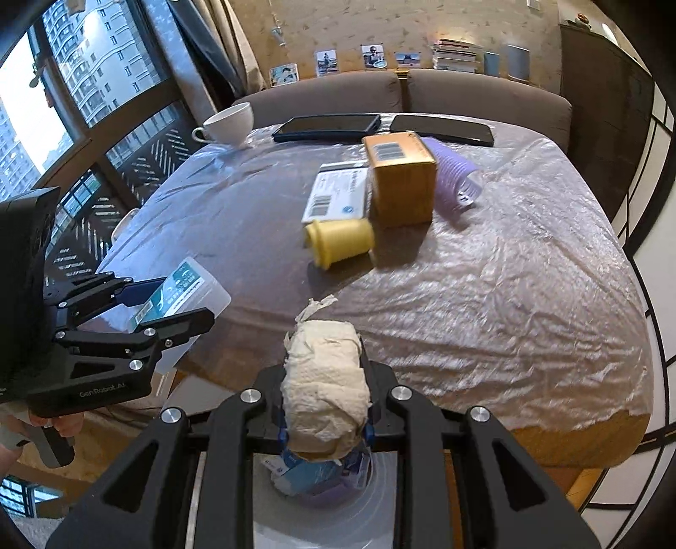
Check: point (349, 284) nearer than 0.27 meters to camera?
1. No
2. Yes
2.
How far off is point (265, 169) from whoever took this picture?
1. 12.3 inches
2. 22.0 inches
1.
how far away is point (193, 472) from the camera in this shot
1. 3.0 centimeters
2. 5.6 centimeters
2.
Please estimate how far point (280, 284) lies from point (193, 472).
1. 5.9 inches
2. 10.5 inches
1.
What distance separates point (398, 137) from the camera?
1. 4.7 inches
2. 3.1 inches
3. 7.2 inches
3.
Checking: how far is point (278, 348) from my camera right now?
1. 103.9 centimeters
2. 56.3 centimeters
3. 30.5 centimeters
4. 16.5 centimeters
4.
